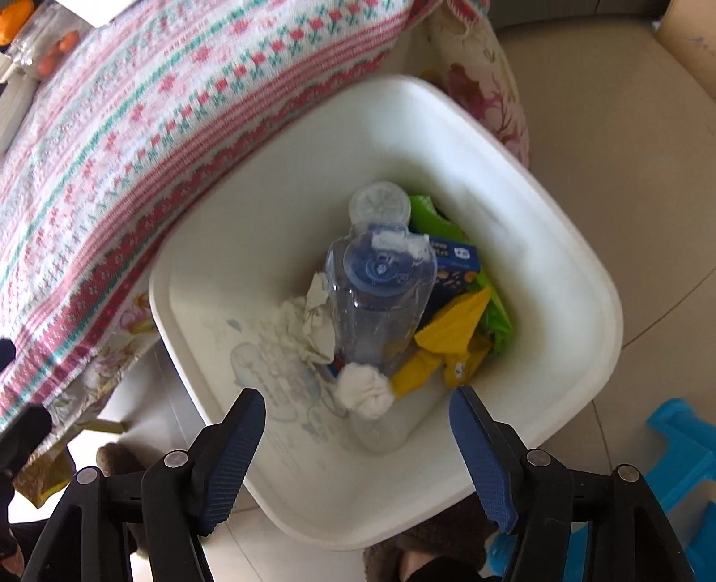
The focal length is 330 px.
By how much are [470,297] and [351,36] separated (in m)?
0.21

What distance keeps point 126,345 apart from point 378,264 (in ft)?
0.69

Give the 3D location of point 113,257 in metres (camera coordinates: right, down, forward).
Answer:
(-0.146, -0.026, 0.159)

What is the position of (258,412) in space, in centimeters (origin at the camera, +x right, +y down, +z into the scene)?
(-2.7, 3.0, 8.4)

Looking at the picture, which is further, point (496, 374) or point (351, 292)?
point (496, 374)

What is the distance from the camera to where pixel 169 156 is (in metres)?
0.14

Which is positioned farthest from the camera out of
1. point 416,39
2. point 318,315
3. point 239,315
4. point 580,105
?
point 580,105

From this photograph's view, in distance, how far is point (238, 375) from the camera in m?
0.22

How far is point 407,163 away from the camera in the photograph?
0.25 meters

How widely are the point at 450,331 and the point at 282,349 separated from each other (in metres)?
0.15

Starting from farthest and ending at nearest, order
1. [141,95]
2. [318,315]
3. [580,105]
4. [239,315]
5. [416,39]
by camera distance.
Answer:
[580,105] > [318,315] > [239,315] > [416,39] > [141,95]

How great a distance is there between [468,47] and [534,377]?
0.777 ft

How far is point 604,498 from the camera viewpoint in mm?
46

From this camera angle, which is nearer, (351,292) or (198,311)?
(351,292)

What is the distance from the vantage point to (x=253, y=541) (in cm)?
45.0

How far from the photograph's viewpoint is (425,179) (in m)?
0.26

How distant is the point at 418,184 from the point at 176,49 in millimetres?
228

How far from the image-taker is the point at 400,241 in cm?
18.6

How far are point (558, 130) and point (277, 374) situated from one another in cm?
50.8

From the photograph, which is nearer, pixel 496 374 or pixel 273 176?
pixel 273 176

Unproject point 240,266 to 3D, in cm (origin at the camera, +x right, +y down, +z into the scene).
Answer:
(-9.7, -2.9, 26.2)

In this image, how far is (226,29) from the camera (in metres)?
0.15

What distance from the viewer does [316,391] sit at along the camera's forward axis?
1.024 feet
